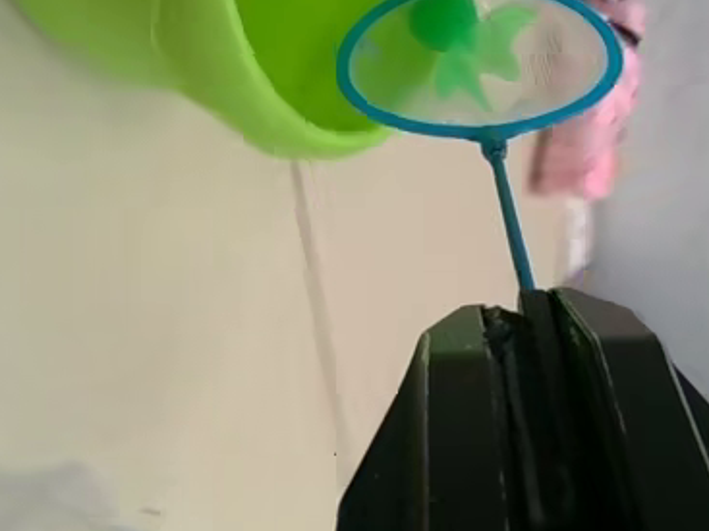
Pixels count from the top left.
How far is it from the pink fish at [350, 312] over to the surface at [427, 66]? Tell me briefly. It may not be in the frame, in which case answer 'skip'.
skip
